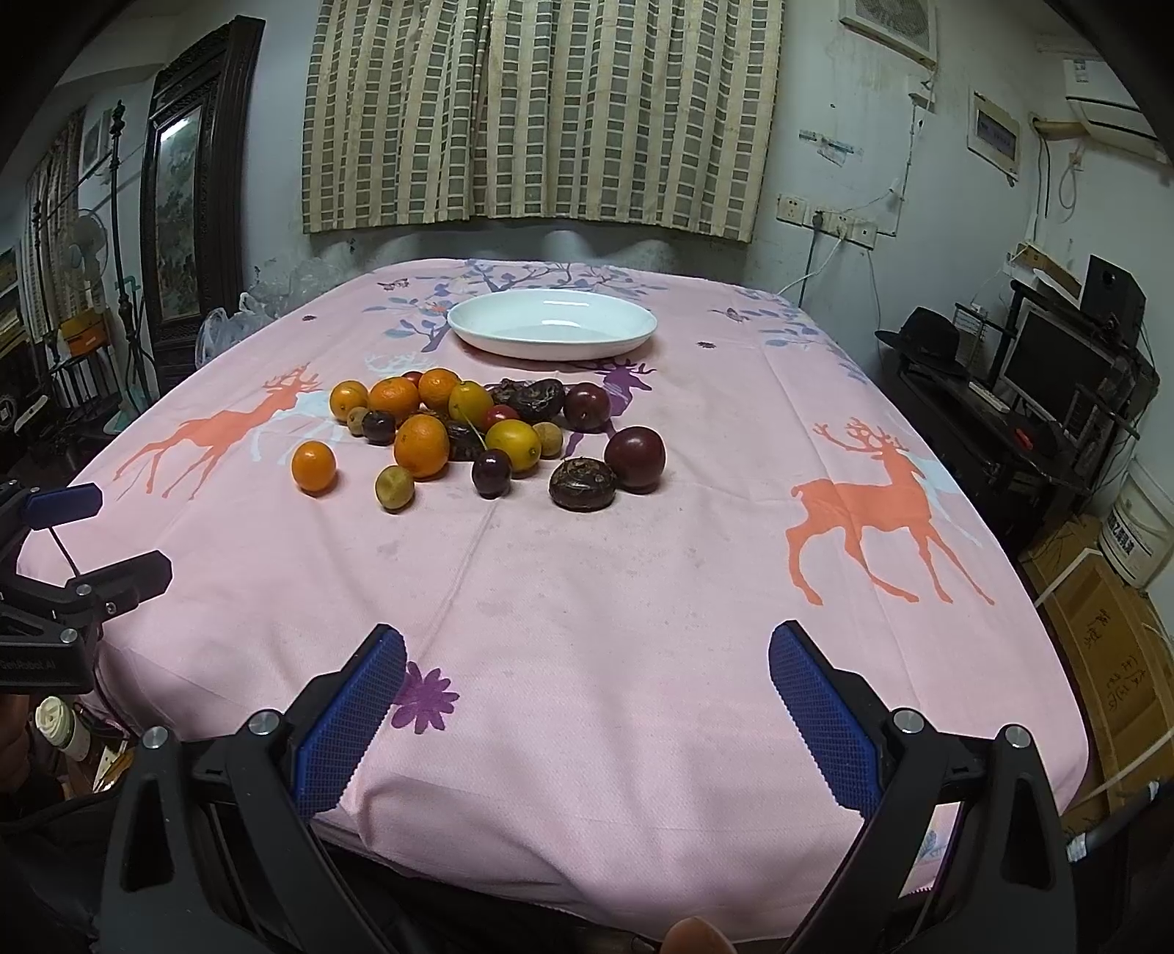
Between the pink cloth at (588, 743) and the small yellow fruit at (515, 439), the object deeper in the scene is the small yellow fruit.
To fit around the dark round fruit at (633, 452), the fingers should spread 4 centimeters.
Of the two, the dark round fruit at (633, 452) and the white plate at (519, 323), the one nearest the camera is the dark round fruit.
